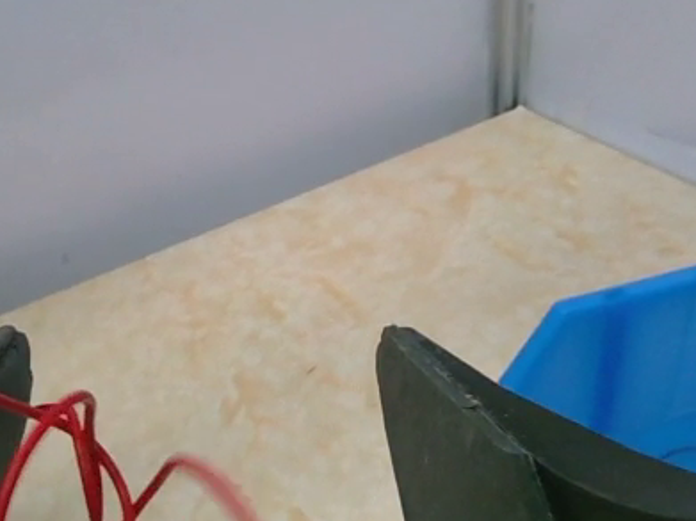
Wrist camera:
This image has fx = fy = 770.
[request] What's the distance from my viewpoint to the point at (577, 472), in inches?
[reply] approx. 3.3 inches
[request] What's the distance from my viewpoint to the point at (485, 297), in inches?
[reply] approx. 24.1 inches
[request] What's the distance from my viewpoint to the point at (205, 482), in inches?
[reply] approx. 19.1 inches
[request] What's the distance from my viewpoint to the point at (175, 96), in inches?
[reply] approx. 26.8 inches
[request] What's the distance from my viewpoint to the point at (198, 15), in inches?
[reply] approx. 25.9 inches
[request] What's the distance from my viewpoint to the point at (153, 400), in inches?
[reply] approx. 21.4 inches
